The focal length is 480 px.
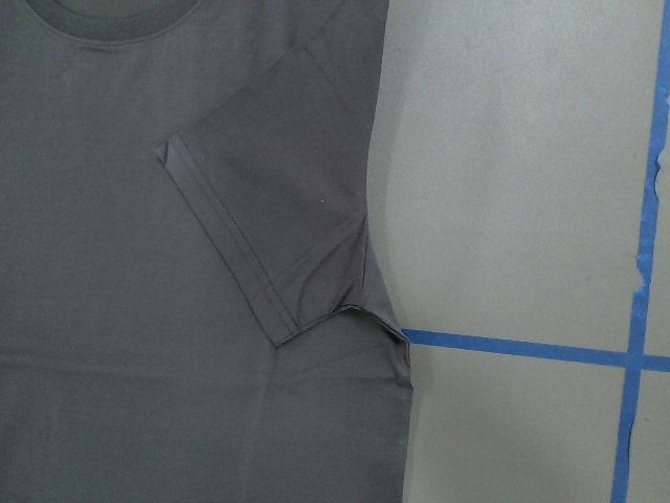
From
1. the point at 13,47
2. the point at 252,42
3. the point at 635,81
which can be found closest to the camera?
the point at 635,81

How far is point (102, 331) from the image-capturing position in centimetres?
37.6

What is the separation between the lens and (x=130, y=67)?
37.2 cm

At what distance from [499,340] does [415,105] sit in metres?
0.174

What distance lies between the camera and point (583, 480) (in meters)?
0.326

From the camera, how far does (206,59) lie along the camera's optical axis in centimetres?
36.3

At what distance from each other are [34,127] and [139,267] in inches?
5.64

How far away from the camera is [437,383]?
1.117ft

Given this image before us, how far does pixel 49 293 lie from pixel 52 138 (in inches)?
4.83

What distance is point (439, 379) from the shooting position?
1.116ft

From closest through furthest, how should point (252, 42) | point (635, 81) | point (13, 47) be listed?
1. point (635, 81)
2. point (252, 42)
3. point (13, 47)

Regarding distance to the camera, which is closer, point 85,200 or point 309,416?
point 309,416

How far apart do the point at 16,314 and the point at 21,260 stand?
0.144 ft

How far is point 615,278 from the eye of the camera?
32.2cm

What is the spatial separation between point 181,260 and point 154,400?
11.0 cm

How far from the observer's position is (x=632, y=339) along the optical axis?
1.054ft

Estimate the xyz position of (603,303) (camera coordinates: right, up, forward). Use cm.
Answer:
(17.9, -3.6, 32.4)

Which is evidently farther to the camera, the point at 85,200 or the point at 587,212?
the point at 85,200

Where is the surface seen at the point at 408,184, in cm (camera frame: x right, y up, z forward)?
(5.1, 4.6, 34.2)

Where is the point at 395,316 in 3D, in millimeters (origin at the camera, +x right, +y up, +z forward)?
(41, -47, 340)

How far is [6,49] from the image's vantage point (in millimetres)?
387

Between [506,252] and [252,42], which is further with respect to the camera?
[252,42]

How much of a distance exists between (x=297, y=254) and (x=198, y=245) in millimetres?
77
